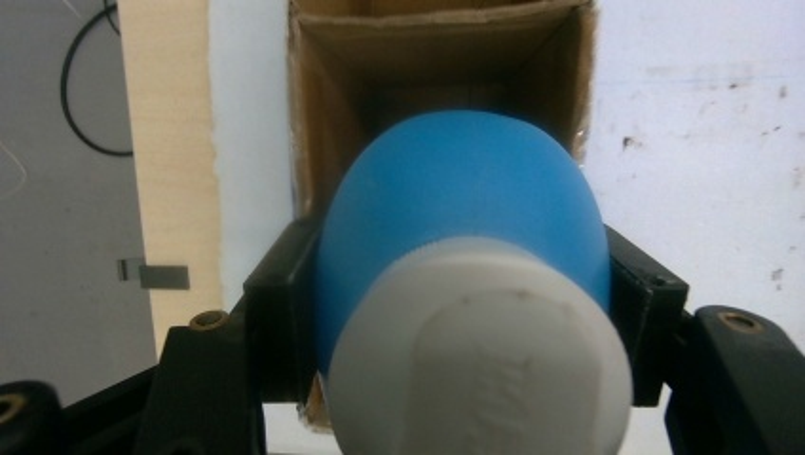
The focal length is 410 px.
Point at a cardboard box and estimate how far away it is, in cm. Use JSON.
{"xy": [395, 59], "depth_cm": 19.3}
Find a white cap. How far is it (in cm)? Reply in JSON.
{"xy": [479, 366], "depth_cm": 5.4}
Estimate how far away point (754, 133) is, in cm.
27.9
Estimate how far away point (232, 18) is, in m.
0.308
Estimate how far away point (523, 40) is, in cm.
16.0
